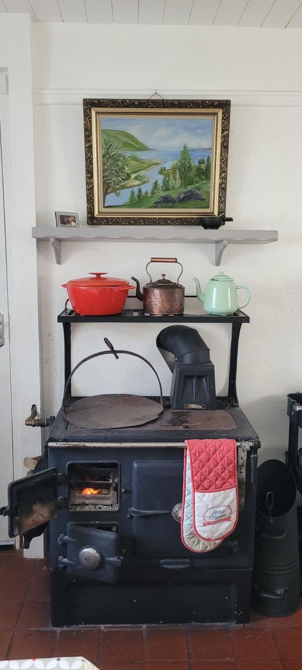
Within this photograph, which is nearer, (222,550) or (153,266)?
(222,550)

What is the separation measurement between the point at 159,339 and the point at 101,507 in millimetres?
715

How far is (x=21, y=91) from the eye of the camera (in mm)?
1955

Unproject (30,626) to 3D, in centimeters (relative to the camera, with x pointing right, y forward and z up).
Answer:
(-44, 184, -107)

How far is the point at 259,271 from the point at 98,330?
739mm

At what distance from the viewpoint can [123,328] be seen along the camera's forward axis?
2176 mm

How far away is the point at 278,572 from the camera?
6.25ft

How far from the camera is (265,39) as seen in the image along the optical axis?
2.02m

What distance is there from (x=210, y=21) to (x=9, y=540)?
2361mm

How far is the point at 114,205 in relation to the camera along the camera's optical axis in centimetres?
206

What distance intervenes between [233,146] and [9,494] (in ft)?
5.16

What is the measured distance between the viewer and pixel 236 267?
7.09 ft

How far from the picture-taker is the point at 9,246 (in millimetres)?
2100

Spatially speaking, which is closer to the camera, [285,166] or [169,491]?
[169,491]

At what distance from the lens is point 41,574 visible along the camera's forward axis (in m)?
2.13

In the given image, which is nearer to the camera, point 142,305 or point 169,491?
point 169,491

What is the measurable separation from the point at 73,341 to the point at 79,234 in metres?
0.52

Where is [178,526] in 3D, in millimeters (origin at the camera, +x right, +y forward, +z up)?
(97, 1792, -684)

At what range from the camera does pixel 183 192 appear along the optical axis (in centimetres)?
206

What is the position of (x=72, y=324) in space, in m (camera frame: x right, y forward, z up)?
(-0.34, 2.16, 0.05)

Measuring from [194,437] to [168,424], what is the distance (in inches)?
5.0
